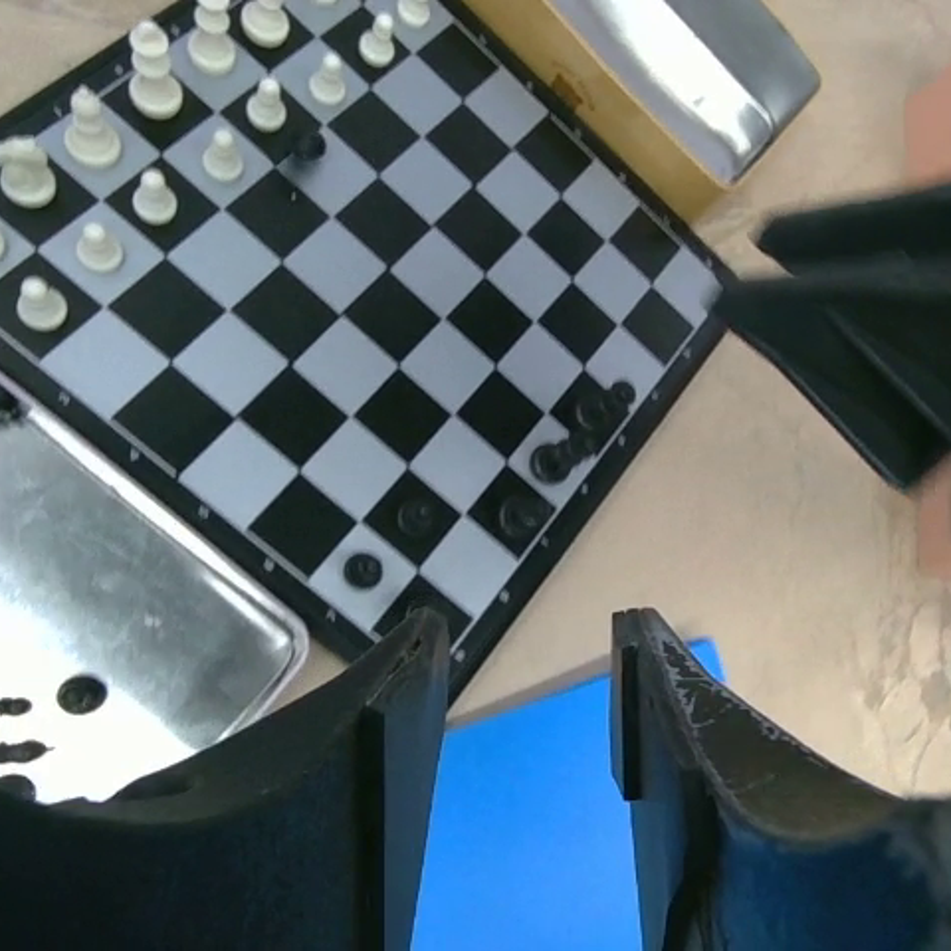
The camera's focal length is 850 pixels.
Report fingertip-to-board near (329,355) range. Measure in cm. 24.6 cm
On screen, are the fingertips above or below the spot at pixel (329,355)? below
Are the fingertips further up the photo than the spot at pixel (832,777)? yes
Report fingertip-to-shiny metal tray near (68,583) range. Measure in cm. 25.0 cm
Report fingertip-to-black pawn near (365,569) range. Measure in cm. 21.4 cm
